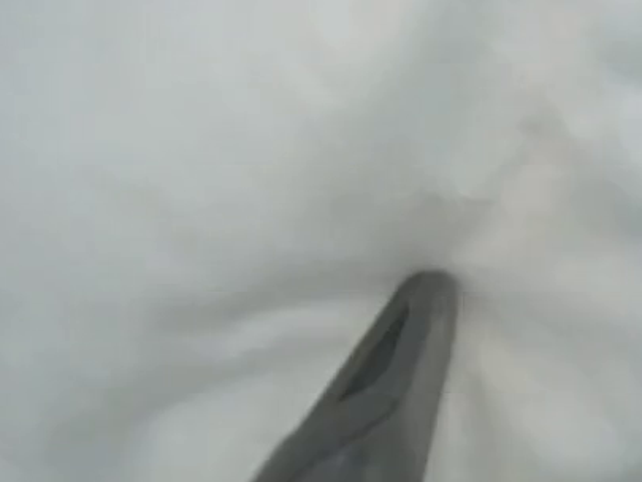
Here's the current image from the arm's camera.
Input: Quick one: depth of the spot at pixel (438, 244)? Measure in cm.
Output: 10.4 cm
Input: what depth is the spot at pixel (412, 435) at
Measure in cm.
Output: 8.8 cm
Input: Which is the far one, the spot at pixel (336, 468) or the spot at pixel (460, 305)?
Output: the spot at pixel (460, 305)
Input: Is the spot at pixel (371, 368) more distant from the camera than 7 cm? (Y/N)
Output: Y
